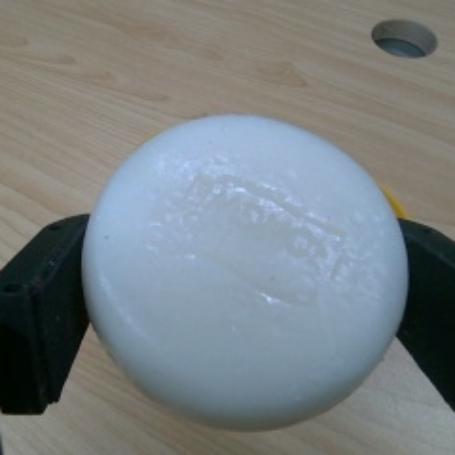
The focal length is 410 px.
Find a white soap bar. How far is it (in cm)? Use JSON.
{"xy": [247, 260], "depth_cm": 7.5}
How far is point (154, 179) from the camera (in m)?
0.082
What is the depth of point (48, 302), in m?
0.071
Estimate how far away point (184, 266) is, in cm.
7.5
